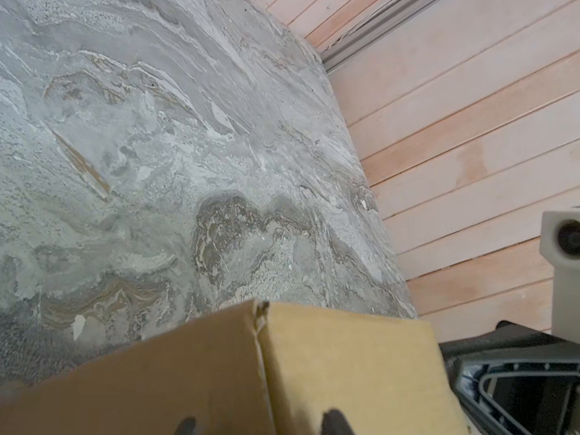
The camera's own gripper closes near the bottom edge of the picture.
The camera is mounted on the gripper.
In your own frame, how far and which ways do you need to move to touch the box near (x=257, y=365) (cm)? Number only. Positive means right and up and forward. -0.1, +1.5, +0.5
